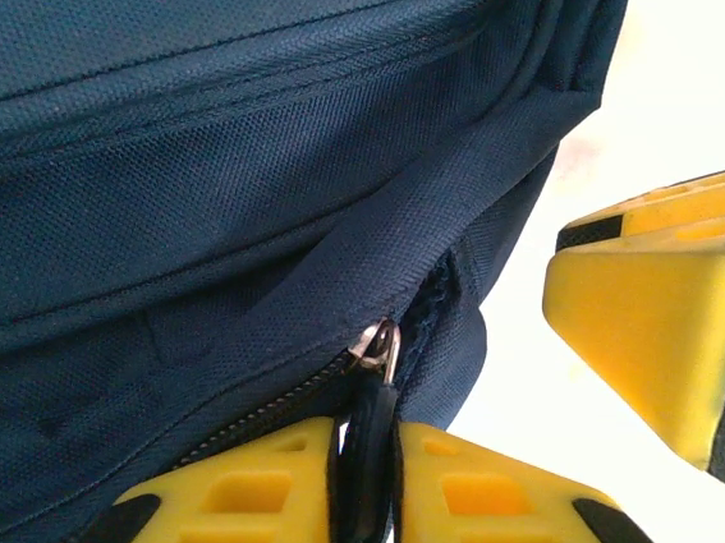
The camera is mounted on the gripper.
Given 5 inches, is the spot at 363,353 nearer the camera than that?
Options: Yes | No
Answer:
Yes
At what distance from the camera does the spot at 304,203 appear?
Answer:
4 inches
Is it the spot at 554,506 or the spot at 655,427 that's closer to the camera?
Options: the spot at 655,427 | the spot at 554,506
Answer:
the spot at 554,506
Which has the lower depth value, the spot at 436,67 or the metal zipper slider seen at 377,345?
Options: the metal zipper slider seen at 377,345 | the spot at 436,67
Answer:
the metal zipper slider seen at 377,345
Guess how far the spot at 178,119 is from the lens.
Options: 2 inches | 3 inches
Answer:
3 inches
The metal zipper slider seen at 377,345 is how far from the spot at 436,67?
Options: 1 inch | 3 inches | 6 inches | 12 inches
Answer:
3 inches
